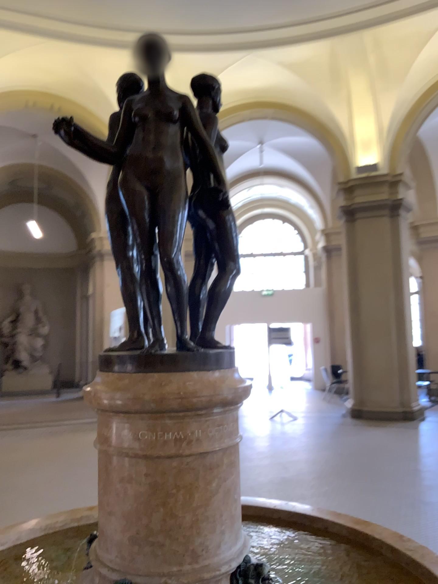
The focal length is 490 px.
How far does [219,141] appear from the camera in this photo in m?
1.61

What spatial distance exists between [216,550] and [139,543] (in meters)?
0.22

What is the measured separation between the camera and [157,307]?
1458 mm

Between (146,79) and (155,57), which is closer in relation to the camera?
(155,57)

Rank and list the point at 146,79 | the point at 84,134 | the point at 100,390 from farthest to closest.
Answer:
the point at 146,79, the point at 84,134, the point at 100,390

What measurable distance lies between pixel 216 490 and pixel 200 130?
1.10 metres

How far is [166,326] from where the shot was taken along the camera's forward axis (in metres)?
1.46

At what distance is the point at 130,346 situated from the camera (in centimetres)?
151

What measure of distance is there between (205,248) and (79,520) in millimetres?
1422

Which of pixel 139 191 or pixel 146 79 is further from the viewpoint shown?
pixel 146 79

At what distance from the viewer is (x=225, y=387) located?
4.62ft

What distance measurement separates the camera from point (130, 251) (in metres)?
1.51

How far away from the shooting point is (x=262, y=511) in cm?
231

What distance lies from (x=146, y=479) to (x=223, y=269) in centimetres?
69

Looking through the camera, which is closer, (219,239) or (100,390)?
(100,390)

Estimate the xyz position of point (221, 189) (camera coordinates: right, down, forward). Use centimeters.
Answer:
(0, -32, 156)

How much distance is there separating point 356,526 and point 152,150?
1.68 m

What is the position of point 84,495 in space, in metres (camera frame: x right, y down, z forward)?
(-0.82, 1.24, 2.97)

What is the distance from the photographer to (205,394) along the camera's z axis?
137cm

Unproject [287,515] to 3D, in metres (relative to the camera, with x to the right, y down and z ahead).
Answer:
(0.31, 1.04, 2.26)

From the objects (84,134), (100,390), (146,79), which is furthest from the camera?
(146,79)

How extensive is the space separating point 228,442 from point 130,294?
55cm

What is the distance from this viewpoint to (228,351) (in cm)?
154
